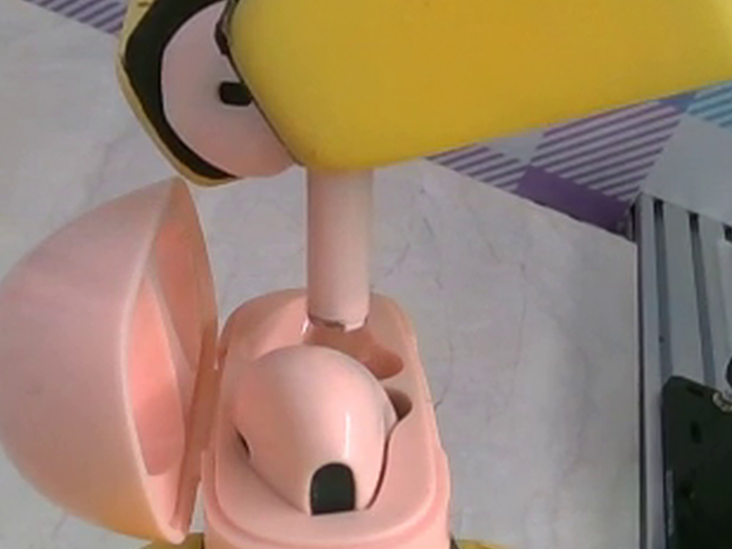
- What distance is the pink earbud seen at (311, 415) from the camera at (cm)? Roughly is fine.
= 7
